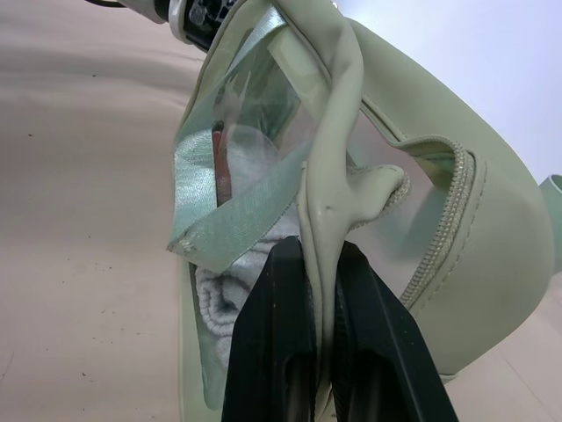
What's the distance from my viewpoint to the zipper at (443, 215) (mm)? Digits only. 81
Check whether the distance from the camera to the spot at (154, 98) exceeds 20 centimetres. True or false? True
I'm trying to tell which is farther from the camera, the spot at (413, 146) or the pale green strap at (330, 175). spot at (413, 146)
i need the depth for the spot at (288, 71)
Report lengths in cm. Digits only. 14.3
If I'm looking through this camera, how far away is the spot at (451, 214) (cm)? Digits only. 8.0
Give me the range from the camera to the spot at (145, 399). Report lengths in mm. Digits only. 160
